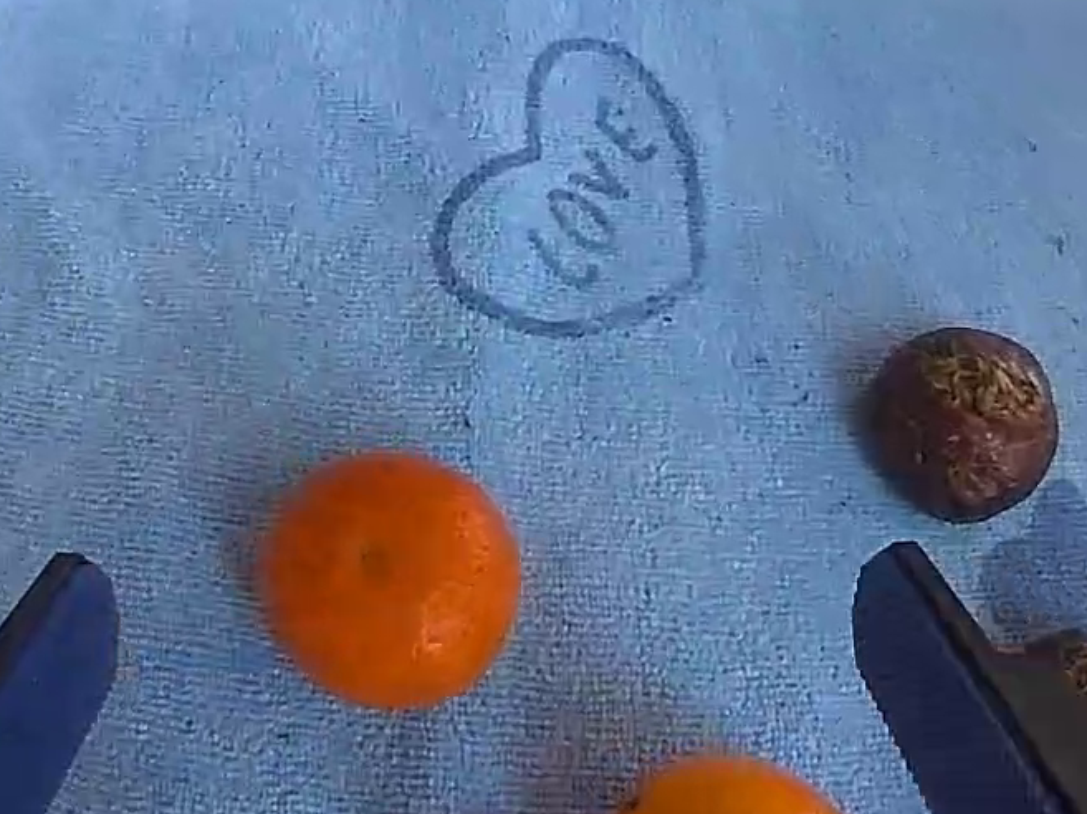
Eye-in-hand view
Always grabbing the leftmost remaining item in view, which of the mandarin near x=392, y=579 or the dark passion fruit near x=963, y=422 gets picked second?
Answer:
the dark passion fruit
Suppose the dark passion fruit near x=963, y=422 gets carried past the mandarin near x=392, y=579 to its far side. Would it go right or left across the image?
Answer:
left
